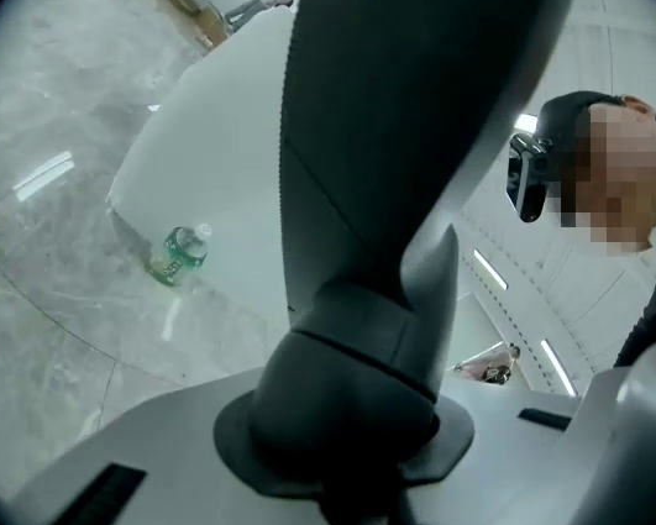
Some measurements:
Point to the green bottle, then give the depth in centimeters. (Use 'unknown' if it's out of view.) (182, 256), 36.1 cm
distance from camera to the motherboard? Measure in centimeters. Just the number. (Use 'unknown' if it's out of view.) unknown
